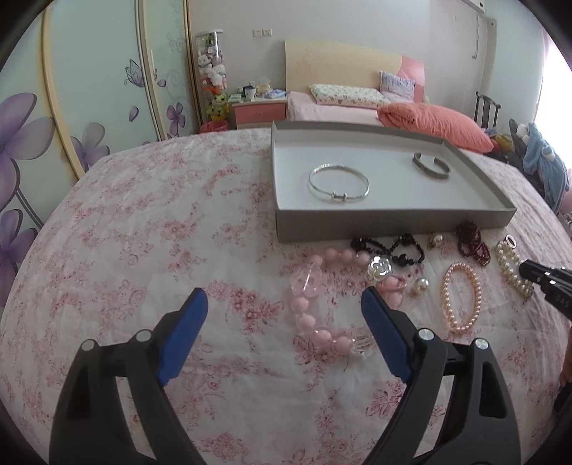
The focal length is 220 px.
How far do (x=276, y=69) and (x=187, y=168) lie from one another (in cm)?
200.4

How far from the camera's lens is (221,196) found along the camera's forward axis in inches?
8.94

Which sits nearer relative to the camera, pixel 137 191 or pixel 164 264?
pixel 164 264

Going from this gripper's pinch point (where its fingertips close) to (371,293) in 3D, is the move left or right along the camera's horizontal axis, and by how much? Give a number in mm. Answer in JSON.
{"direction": "right", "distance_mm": 43}

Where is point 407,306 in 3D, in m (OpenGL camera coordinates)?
(0.090, -0.054, -0.139)

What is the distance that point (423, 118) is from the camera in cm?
89.4

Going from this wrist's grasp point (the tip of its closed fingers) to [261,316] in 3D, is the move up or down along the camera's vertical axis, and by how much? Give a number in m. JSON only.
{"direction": "down", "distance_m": 0.020}

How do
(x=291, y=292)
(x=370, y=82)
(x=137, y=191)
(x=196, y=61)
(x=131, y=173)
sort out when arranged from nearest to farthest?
1. (x=291, y=292)
2. (x=137, y=191)
3. (x=131, y=173)
4. (x=196, y=61)
5. (x=370, y=82)

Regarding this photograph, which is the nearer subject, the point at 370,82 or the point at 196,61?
the point at 196,61

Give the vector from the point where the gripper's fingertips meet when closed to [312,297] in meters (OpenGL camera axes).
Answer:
(0.019, -0.009, -0.015)

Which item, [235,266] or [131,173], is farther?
[131,173]

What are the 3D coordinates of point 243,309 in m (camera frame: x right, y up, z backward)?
(-0.028, -0.052, -0.142)

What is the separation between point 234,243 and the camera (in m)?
0.182

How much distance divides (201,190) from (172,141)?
213 mm

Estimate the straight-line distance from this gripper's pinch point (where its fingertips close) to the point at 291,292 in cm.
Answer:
2.2

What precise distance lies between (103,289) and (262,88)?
2051mm

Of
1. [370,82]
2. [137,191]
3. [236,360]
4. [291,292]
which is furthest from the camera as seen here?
[370,82]

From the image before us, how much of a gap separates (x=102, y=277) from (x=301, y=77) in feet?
7.002

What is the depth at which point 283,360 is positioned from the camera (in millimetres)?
118

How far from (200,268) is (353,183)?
7.20 inches

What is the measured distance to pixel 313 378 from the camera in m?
0.109

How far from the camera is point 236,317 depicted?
0.137 metres

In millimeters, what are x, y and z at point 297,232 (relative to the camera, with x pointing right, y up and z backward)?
(10, 1, -173)

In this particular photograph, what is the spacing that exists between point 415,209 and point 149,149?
1.437 feet

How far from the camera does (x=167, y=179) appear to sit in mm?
258

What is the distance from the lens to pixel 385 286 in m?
0.144

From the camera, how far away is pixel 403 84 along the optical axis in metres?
1.553
